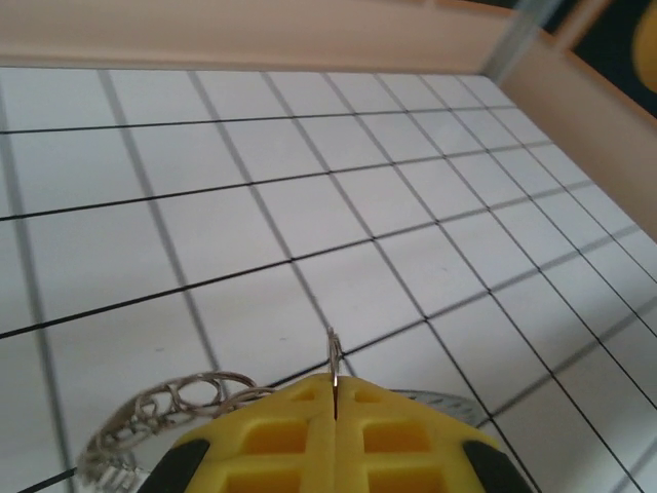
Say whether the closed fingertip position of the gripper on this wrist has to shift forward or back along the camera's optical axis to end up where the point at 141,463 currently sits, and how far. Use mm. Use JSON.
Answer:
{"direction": "forward", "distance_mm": 161}

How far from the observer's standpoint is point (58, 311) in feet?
0.942

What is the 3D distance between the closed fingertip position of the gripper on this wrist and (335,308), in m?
0.273

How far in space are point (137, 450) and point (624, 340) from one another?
51.6 centimetres

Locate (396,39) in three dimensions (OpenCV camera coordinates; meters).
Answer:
(0.119, -0.355, 0.685)

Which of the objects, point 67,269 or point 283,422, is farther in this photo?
point 67,269

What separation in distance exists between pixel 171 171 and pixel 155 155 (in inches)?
0.99

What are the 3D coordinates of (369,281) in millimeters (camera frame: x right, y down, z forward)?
(41, 32, 397)

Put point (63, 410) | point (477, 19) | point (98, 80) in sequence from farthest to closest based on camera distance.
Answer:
1. point (477, 19)
2. point (98, 80)
3. point (63, 410)

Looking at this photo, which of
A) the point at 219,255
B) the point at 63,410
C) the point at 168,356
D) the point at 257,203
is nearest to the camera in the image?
the point at 63,410

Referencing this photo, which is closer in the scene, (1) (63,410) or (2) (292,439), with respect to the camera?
(2) (292,439)

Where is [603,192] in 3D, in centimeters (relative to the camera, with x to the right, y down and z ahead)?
(46.7, -9.5, 68.0)

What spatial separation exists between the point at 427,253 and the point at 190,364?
272 mm

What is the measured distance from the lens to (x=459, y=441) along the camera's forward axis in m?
0.064

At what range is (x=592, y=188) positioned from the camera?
0.675 meters

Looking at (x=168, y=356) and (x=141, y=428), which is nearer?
(x=141, y=428)

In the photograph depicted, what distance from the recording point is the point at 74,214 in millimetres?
337

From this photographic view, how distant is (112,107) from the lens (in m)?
0.424

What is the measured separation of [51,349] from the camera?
0.891 ft

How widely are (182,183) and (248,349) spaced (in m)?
0.181

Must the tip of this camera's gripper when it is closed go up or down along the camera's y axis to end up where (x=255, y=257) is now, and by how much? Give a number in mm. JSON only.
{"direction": "up", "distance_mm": 26}

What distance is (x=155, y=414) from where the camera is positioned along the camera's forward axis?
0.907 feet

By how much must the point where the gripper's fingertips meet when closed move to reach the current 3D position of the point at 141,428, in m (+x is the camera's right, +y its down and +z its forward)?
(-0.126, 0.087, 0.177)

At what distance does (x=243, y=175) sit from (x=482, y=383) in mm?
311

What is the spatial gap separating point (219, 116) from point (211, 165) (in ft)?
0.279

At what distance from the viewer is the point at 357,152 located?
20.36 inches

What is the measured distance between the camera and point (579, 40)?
0.726 m
